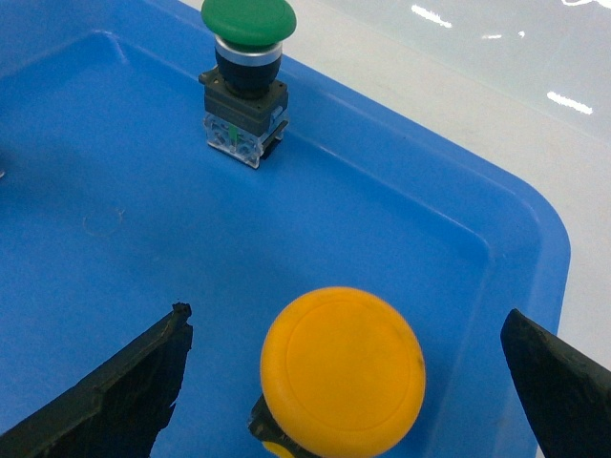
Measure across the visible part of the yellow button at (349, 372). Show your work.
Real size ≈ 3.7 cm
Opposite edges: (261, 372), (424, 372)
Size in the image = 424 - 261 = 163 px
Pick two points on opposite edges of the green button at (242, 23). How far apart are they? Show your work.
Real size ≈ 3.6 cm
Opposite edges: (205, 23), (295, 23)
Size in the image = 295 - 205 = 90 px
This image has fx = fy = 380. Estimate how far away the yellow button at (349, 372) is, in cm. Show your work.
Distance from the camera = focal length × real size / size in the image = 380 × 3.7 / 163 = 8.6 cm
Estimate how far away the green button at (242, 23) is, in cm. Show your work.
Distance from the camera = focal length × real size / size in the image = 380 × 3.6 / 90 = 15.2 cm
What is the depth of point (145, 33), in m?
0.238
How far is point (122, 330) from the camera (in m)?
0.153
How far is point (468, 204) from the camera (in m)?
0.208
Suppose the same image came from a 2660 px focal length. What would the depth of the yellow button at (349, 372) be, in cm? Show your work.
Distance from the camera = focal length × real size / size in the image = 2660 × 3.7 / 163 = 60.4 cm
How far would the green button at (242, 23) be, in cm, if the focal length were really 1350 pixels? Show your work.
Distance from the camera = focal length × real size / size in the image = 1350 × 3.6 / 90 = 54.0 cm
